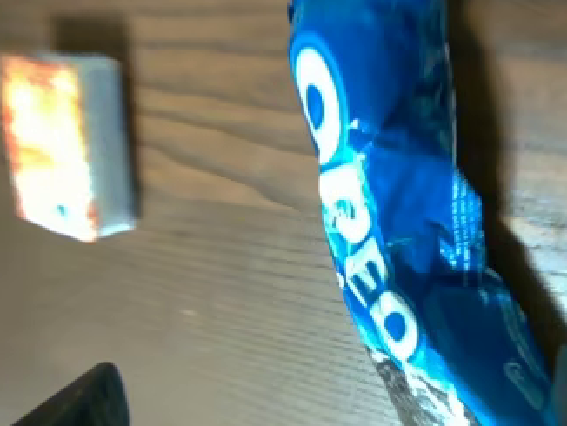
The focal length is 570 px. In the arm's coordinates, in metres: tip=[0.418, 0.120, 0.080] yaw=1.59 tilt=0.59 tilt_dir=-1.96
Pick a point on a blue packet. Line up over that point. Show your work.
Blue packet: pixel (439, 317)
Where the gripper would land: (456, 282)
Error right in the image ~ -0.001 m
Error up in the image ~ -0.008 m
Image right, in the arm's axes = (cos(yaw), sin(yaw)) = (cos(1.59), sin(1.59)) = (-0.019, 1.000)
Image up, in the arm's axes = (-sin(yaw), cos(yaw)) = (-1.000, -0.019)
Move = error right * image right + error up * image up = -0.001 * (-0.019, 1.000) + (-0.008) * (-1.000, -0.019) = (0.008, -0.001) m
New position = tip + move = (0.418, 0.120) + (0.008, -0.001) = (0.426, 0.119) m
Length of the move = sqrt(0.008**2 + (-0.001)**2) = 0.008 m
Lined up to begin with (within 0.02 m)? 0.008 < 0.02, so yes
